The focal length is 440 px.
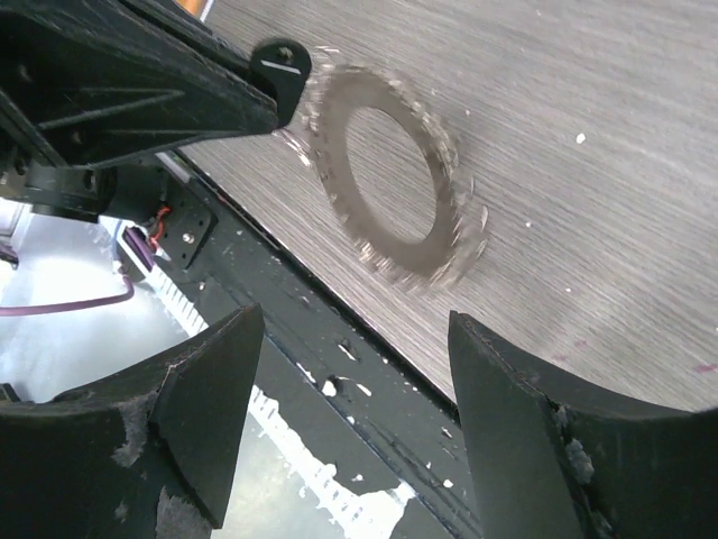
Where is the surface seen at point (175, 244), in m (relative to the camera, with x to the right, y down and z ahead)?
(-0.196, -0.026, 0.462)

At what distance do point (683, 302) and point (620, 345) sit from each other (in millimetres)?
40

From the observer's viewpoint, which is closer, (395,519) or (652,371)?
(652,371)

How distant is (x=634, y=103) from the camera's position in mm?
262

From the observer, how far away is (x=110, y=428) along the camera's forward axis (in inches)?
2.42

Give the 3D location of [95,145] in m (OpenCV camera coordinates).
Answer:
(-0.100, -0.046, 0.164)

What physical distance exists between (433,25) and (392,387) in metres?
0.279

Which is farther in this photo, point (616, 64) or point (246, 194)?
point (246, 194)

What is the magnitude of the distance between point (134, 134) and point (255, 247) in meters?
0.250

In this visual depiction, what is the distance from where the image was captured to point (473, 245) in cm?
30.6

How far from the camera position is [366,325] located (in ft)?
1.156

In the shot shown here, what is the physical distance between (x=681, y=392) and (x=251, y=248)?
342 mm

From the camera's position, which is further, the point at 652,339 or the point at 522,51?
the point at 522,51

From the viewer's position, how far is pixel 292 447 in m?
0.367

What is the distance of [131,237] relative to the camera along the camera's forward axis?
0.524 metres

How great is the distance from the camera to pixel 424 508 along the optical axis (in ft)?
0.999

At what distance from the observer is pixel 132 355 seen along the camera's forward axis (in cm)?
49.4
